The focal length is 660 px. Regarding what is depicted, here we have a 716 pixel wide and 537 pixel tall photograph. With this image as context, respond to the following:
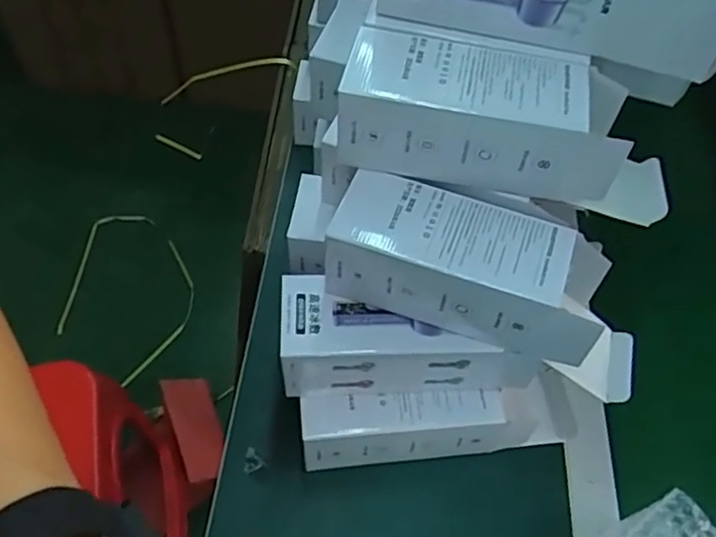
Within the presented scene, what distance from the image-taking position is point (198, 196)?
1.622m

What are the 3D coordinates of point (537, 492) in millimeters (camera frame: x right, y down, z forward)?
(155, 194, 566)

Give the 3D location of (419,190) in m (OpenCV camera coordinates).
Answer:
(0.044, -0.056, 0.472)

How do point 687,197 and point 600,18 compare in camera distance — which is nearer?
point 600,18

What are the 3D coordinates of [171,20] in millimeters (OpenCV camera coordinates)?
(-473, -631, 1679)

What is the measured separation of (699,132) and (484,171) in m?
0.652

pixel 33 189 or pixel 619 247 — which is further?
pixel 33 189

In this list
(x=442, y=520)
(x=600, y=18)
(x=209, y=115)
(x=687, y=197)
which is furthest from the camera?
(x=209, y=115)

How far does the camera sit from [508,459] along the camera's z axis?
0.577m

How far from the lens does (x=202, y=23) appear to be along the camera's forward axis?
1663mm

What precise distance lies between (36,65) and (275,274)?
4.688 ft

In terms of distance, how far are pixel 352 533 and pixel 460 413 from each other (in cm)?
13.8

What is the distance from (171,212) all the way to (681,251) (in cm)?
116.6

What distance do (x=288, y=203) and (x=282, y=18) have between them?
1015mm

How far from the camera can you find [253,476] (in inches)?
22.13

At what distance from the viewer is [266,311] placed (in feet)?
2.337

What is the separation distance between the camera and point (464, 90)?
42.9 cm

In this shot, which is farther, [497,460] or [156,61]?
[156,61]

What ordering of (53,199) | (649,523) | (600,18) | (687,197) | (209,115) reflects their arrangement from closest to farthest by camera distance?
(600,18) → (649,523) → (687,197) → (209,115) → (53,199)

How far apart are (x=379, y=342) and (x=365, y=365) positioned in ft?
0.073

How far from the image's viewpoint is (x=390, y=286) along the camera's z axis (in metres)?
0.465

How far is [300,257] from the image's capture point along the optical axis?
1.783 ft

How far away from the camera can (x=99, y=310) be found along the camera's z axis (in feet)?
5.767
